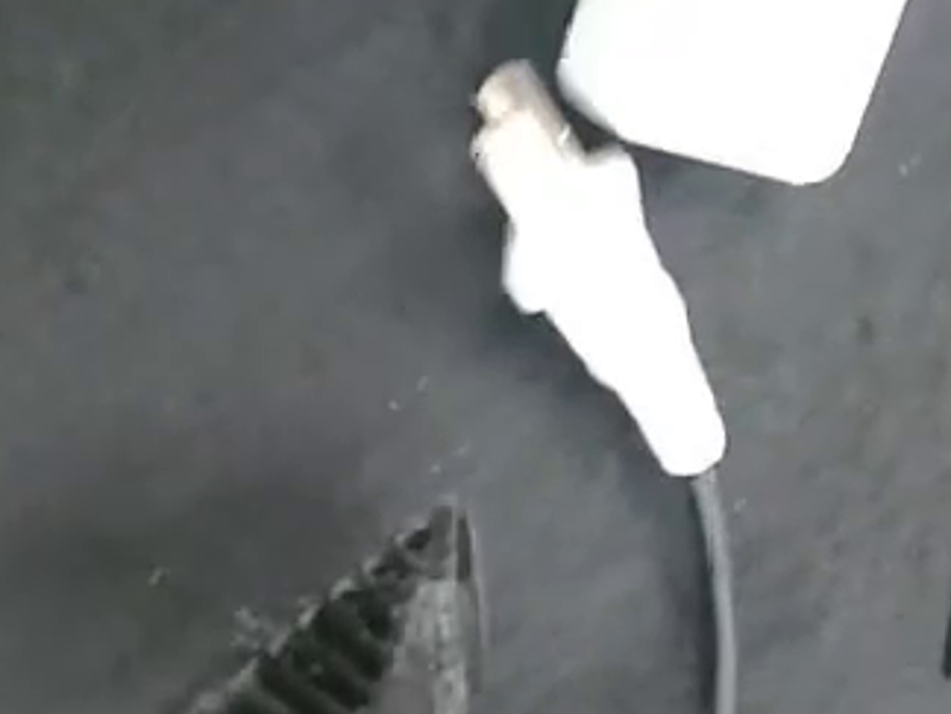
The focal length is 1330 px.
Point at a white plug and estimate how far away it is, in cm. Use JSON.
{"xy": [579, 254], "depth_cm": 15.5}
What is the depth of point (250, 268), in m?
0.149
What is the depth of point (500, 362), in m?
0.167
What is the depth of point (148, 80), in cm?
13.6
